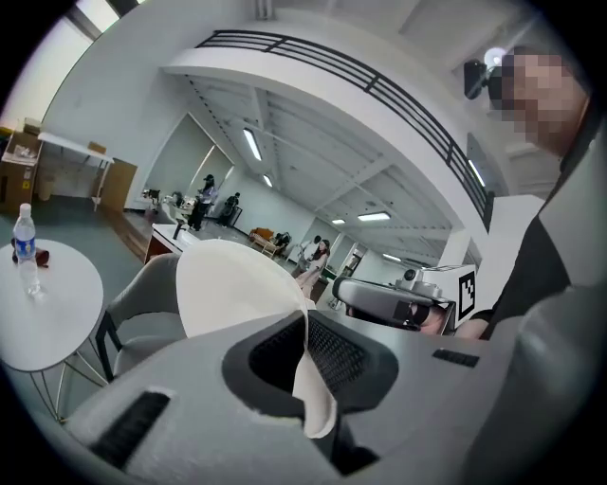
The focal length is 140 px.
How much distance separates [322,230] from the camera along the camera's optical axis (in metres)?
4.837

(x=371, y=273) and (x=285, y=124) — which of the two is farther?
(x=371, y=273)

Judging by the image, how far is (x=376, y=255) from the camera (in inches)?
183.88

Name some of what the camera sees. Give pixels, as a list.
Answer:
- clear plastic water bottle (24, 248)
- round white table (65, 317)

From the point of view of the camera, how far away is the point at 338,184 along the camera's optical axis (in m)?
3.217

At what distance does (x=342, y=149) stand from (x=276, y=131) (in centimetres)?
138.3

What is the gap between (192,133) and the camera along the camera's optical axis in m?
2.605

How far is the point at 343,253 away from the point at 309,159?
10.370ft

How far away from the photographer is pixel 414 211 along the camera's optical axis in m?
2.315

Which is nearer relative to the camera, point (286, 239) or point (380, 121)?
point (380, 121)

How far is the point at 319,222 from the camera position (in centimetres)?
481.9

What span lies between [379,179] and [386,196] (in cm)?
49.5

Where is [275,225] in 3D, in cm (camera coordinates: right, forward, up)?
(-94.6, 484.6, 49.4)

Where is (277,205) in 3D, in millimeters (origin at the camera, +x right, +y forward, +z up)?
(-881, 4798, 1213)

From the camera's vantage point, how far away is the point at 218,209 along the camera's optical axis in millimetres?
4656

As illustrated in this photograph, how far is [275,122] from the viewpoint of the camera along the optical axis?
2.101 meters

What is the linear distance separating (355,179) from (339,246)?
268.3cm
